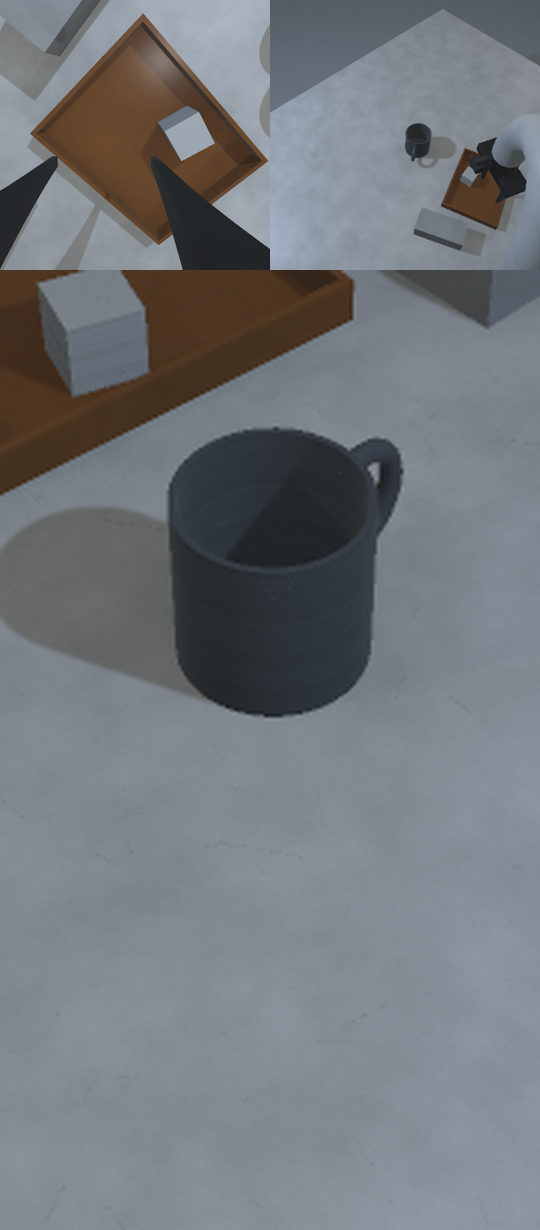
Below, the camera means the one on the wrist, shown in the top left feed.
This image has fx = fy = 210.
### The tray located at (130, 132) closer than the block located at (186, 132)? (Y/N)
N

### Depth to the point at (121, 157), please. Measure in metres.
0.26 metres

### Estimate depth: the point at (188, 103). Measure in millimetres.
248 millimetres

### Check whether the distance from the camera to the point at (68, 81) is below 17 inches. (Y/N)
Y

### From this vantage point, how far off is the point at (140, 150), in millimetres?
260 millimetres

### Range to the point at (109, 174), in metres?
0.27 metres

